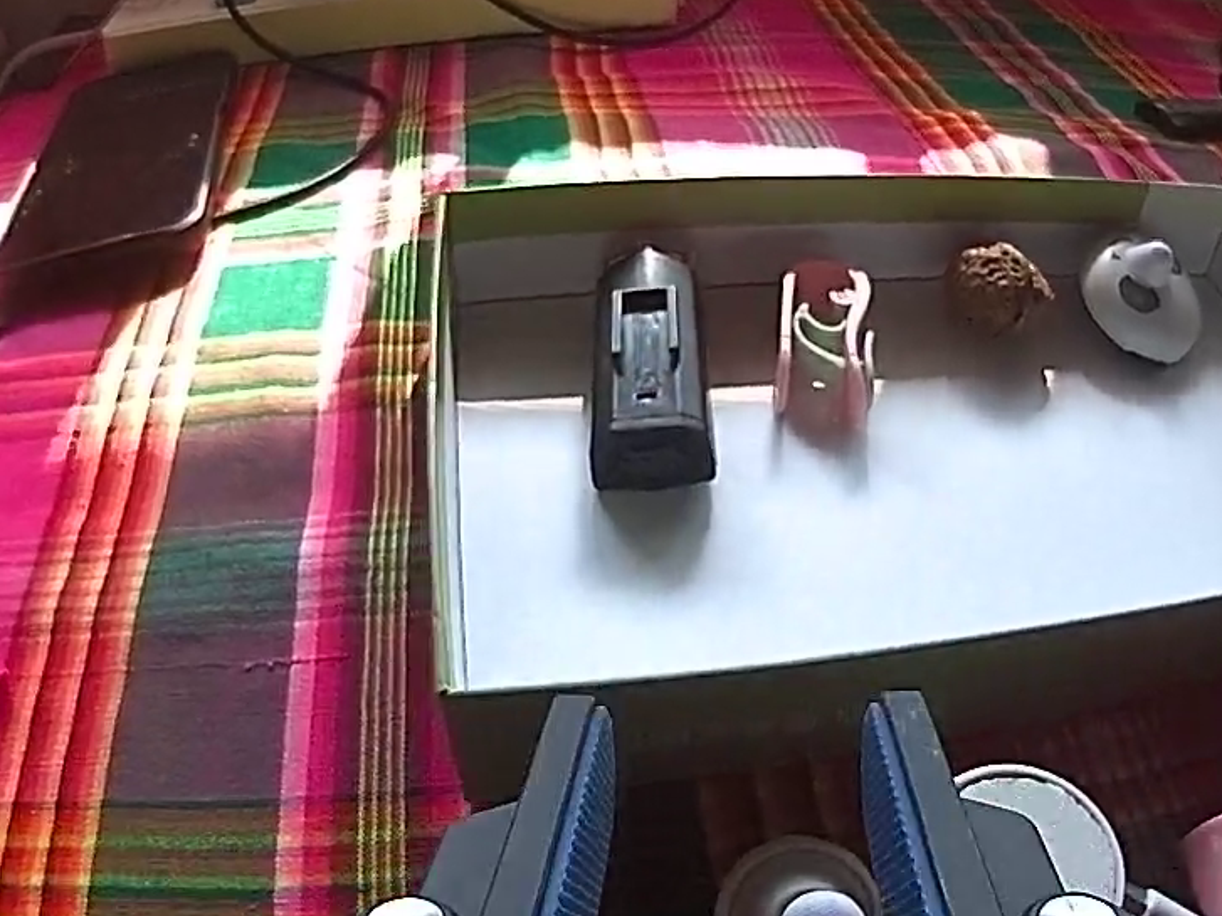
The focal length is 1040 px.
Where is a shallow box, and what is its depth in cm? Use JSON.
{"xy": [901, 563], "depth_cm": 22.0}
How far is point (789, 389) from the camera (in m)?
0.248
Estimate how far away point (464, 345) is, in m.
0.257
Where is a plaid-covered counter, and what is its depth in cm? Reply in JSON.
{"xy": [63, 664], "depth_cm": 18.1}
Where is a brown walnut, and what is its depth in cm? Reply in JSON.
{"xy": [1000, 284], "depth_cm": 26.1}
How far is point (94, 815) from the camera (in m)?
0.159
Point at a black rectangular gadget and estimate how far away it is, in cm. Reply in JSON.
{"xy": [651, 370], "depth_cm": 22.5}
